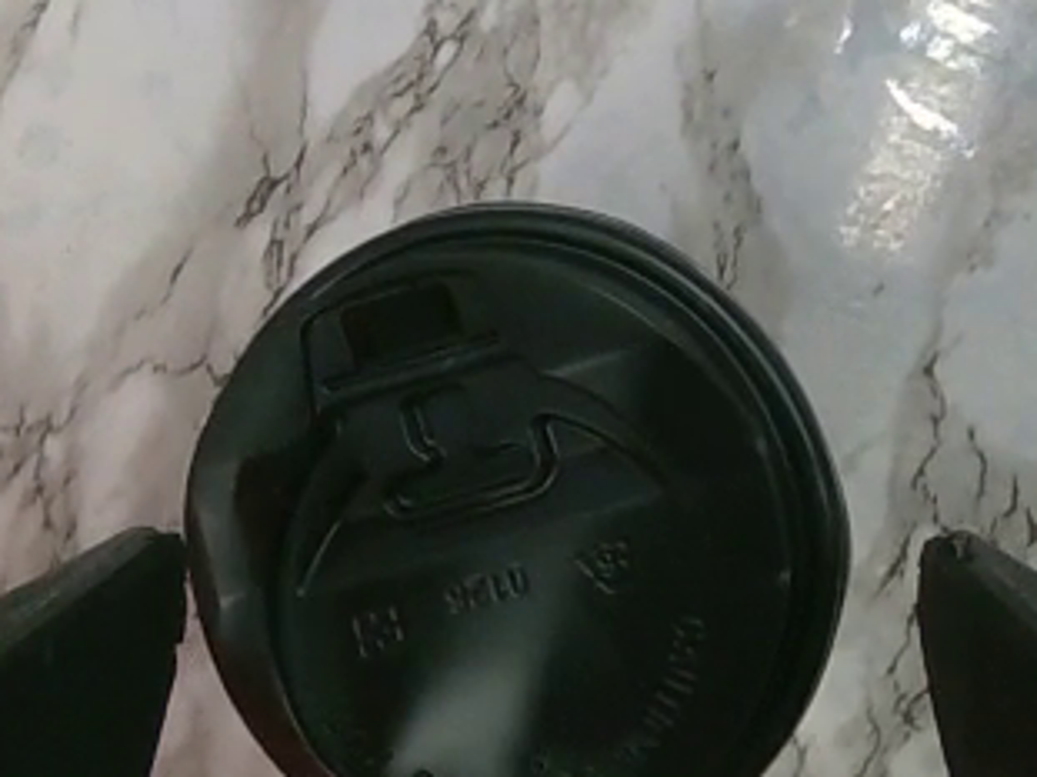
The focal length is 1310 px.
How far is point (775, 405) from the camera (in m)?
0.163
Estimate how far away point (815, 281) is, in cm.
27.3
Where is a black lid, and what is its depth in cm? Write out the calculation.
Pixel: (518, 541)
Edge pixels: (285, 776), (745, 316)
Span in the image = √((745 - 285)² + (776 - 316)²) = 651 px
Real span ≈ 8.6 cm
Distance from the camera = focal length × real span / span in the image = 1310 × 8.6 / 651 = 17.3 cm
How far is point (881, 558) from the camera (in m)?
0.272
